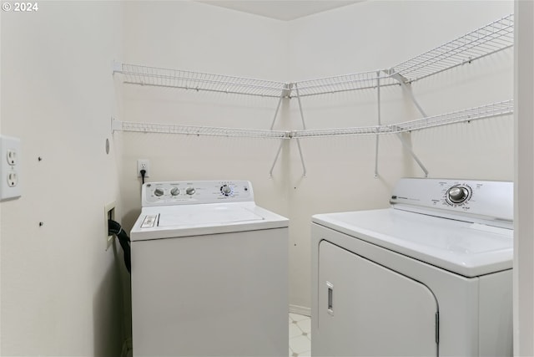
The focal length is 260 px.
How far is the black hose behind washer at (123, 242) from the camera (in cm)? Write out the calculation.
Edges: (109, 219), (130, 274)
Actual size ≈ 34.6 cm
Apparent size = sqrt((130 - 109)^2 + (274 - 219)^2) = 59 px
Distance = focal length * actual size / apparent size = 260 * 34.6 / 59 = 152.5 cm
